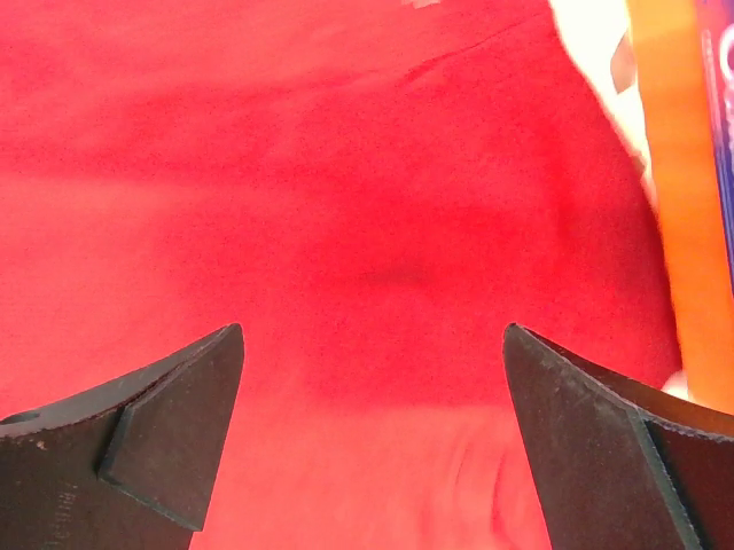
Is pixel (243, 80) in front of pixel (575, 481), as seen from the camera? (Y/N) -> N
I need the actual distance from pixel (616, 52) to pixel (96, 445), not the on-screen one. -> approx. 0.218 m
In this picture, how far from the camera is pixel (179, 275)? -> approx. 0.204 m
